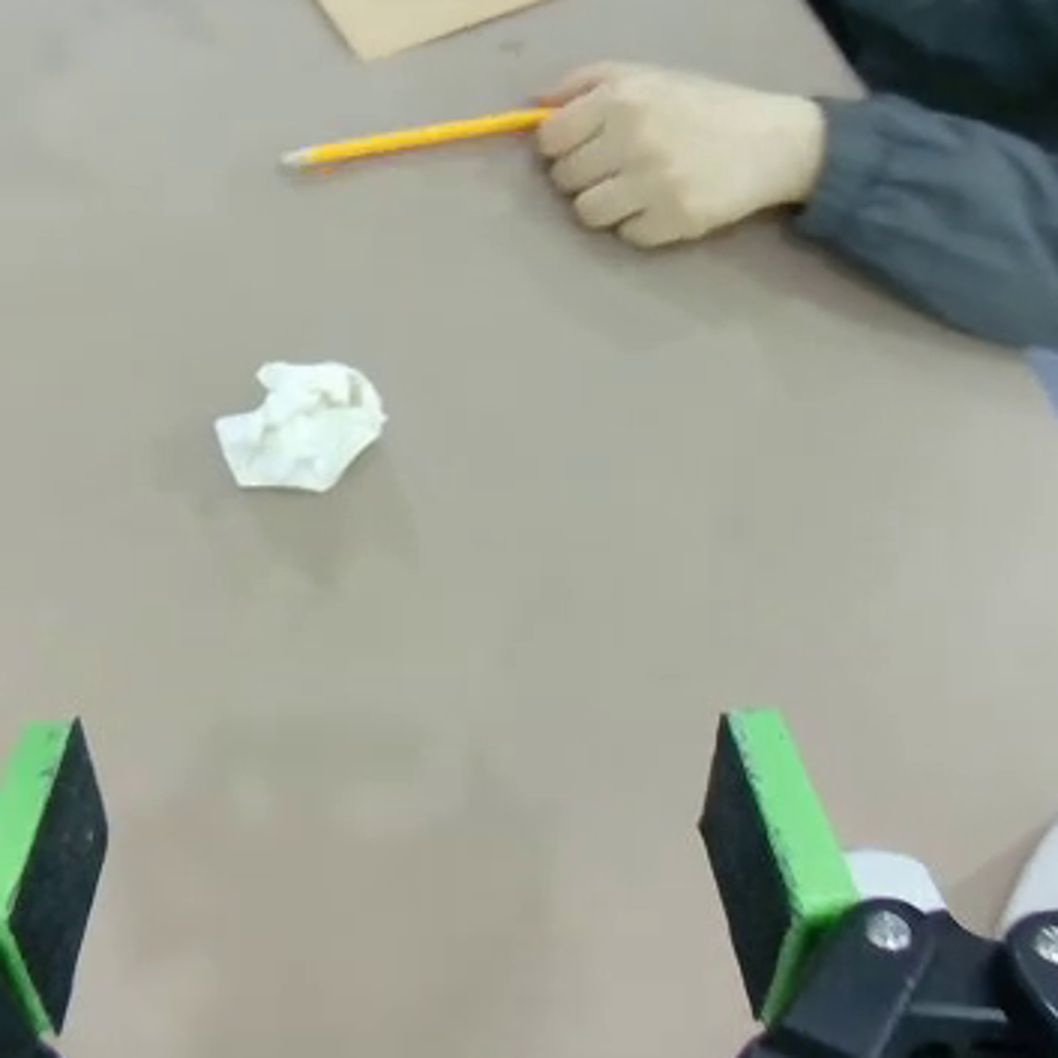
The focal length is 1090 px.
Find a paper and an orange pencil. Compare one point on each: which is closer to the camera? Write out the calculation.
Paper: pixel (322, 415), depth ≈ 42.7 cm
Orange pencil: pixel (523, 121), depth ≈ 51.8 cm
Compare the depths: 42.7 < 51.8
Closer: paper
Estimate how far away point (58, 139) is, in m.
0.498
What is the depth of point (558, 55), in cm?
54.8
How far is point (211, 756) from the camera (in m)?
0.409
